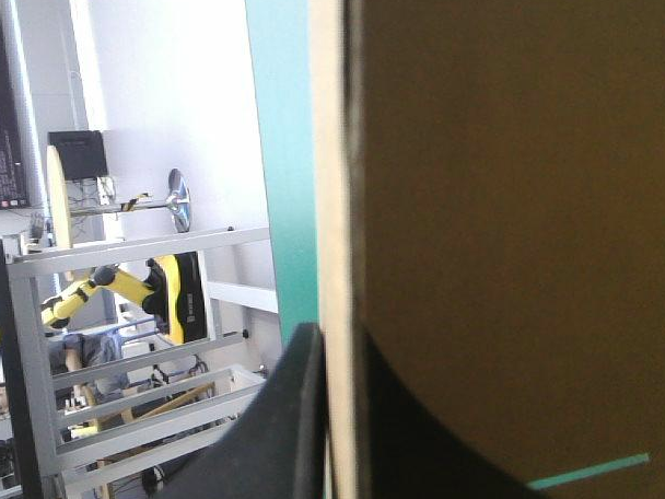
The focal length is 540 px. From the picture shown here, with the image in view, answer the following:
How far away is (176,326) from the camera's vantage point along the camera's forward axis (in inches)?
124.80

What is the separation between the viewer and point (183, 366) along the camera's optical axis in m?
3.451

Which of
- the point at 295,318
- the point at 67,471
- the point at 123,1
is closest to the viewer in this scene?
the point at 295,318

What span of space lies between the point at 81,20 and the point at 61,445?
13.489 feet

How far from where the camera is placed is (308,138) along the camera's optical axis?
468 millimetres

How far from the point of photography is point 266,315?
2575 mm

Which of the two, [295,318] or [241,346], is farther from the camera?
[241,346]

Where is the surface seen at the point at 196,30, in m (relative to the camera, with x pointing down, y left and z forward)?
(-1.133, 0.702, 2.739)

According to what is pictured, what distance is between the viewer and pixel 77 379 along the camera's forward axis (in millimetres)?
2571

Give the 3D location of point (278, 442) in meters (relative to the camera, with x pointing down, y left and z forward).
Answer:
(0.026, 0.007, 0.075)

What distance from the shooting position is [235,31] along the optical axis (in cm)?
239.3

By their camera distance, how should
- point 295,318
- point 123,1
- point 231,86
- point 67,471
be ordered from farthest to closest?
point 123,1 → point 231,86 → point 67,471 → point 295,318

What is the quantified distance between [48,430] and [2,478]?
0.424m

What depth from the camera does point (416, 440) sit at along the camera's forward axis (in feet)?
0.243

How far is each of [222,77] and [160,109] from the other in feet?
3.215

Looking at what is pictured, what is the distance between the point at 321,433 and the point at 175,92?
3297 millimetres

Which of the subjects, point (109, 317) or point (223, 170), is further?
point (109, 317)

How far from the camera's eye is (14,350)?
142.1 cm

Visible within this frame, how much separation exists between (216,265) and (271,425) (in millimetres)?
2943

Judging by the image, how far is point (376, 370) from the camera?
0.095 m

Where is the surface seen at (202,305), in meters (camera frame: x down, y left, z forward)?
(0.316, 0.728, 3.054)

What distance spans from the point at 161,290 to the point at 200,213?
657 mm

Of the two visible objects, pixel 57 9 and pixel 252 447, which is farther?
pixel 57 9
